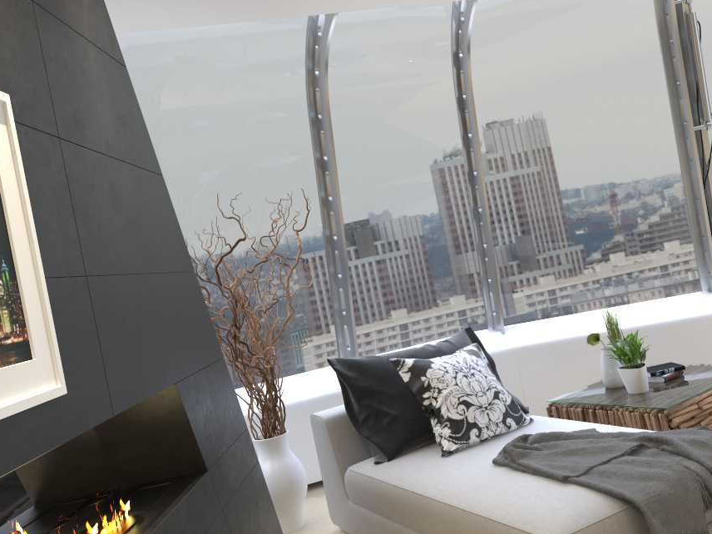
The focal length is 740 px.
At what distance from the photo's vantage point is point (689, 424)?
386 centimetres

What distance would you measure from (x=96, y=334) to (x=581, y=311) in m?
4.58

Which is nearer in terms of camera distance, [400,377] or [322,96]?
[400,377]

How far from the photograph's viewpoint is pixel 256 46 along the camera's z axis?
4936mm

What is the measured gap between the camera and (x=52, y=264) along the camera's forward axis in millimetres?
2077

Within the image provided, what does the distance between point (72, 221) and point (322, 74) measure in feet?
9.97

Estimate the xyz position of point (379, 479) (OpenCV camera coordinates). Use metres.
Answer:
(0.12, 1.05, 3.68)

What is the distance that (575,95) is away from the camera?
17.9ft

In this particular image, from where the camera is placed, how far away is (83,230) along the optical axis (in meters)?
2.33

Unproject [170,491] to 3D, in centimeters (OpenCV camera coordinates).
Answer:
(-71, 86, 288)

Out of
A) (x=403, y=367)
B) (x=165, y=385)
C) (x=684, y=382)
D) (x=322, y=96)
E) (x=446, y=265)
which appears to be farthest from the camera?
(x=446, y=265)

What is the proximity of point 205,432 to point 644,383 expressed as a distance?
100 inches

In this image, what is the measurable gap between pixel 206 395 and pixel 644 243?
388 centimetres

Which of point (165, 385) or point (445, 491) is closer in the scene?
point (165, 385)

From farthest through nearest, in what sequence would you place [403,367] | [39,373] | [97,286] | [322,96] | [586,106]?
[586,106], [322,96], [403,367], [97,286], [39,373]

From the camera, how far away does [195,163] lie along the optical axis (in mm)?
5140

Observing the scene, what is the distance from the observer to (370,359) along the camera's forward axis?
163 inches

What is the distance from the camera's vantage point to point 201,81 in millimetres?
4968

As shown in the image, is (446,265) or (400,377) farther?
(446,265)

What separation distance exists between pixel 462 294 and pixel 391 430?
2.34 metres

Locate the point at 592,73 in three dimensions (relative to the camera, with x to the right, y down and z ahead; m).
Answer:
(1.75, -1.43, 5.39)

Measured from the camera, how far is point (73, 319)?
7.01ft

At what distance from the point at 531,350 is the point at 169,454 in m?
3.34
